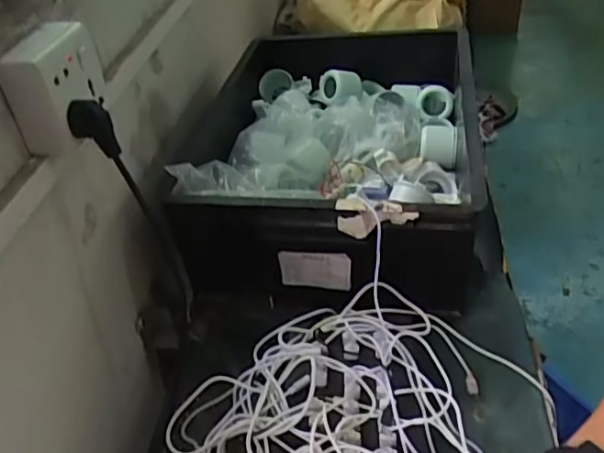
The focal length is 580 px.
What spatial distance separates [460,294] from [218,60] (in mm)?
749

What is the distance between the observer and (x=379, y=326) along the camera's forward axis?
0.570 metres

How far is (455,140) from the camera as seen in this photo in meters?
0.762

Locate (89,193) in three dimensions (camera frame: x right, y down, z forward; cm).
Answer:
(-22.0, -3.5, 60.9)

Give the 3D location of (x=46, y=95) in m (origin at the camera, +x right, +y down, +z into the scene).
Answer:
(-0.209, -0.107, 0.480)

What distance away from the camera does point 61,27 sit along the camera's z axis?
51.1 centimetres

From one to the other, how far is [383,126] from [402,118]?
2.9 centimetres

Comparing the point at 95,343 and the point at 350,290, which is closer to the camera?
the point at 95,343

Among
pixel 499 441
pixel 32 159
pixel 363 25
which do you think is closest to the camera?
pixel 32 159

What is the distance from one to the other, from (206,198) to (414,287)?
32.3 centimetres

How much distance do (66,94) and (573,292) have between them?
4.768ft

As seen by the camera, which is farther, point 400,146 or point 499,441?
point 400,146

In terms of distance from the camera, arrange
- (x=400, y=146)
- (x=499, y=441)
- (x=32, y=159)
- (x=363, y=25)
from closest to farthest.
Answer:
(x=32, y=159) → (x=499, y=441) → (x=400, y=146) → (x=363, y=25)

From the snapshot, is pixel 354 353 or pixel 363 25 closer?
pixel 354 353

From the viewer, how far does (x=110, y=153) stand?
0.527 meters

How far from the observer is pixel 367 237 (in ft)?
1.963

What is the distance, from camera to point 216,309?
27.78 inches

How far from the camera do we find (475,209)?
0.559 metres

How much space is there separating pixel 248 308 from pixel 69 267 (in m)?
0.232

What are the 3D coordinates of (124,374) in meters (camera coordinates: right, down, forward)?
(-0.203, 0.170, 0.675)

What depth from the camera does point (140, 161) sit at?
2.389ft

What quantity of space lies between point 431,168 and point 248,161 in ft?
0.801

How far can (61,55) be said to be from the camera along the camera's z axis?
0.490 meters
